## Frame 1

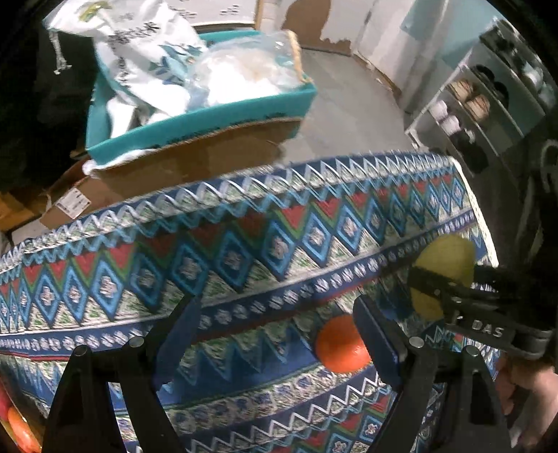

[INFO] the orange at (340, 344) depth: 5 inches
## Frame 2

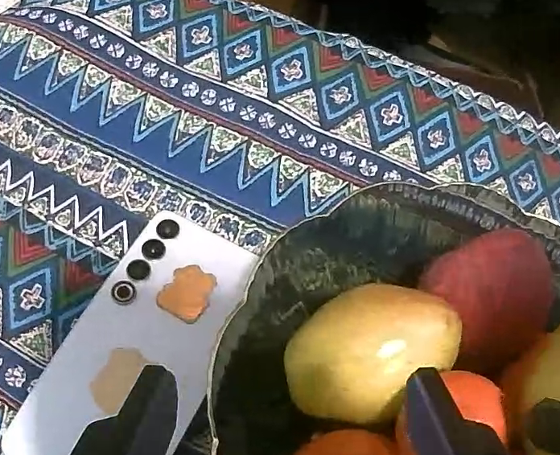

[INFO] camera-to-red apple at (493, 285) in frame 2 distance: 8 inches
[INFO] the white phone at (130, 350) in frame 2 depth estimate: 9 inches
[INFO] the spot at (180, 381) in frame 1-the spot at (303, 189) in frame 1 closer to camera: The spot at (180, 381) in frame 1
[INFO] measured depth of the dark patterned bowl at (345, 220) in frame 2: 11 inches
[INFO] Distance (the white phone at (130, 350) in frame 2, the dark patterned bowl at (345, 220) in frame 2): 6 inches
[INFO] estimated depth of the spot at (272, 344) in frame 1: 6 inches
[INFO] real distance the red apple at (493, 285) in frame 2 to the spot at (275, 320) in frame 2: 4 inches
